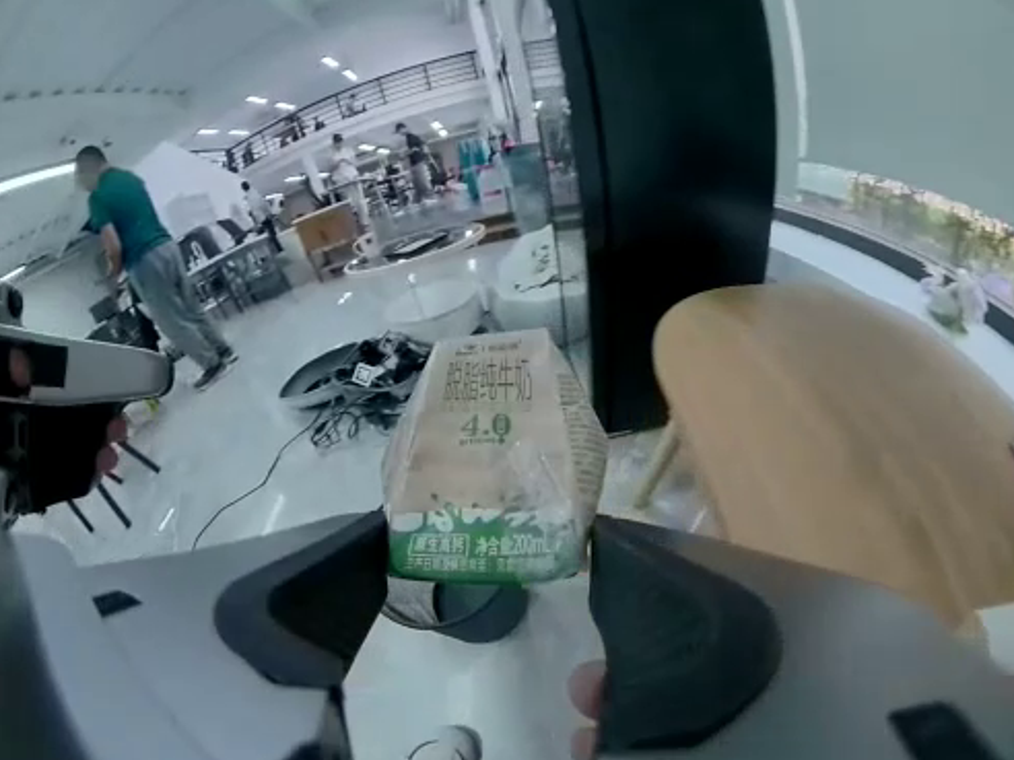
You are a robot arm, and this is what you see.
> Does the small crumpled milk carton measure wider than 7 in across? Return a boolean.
false
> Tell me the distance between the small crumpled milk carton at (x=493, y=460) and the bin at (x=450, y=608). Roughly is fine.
24 in
